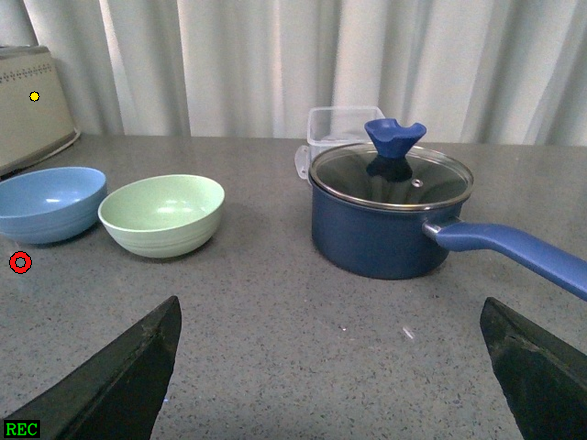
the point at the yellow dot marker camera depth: 63.9 cm
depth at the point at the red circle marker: 39.8 cm
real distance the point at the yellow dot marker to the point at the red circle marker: 39.2 cm
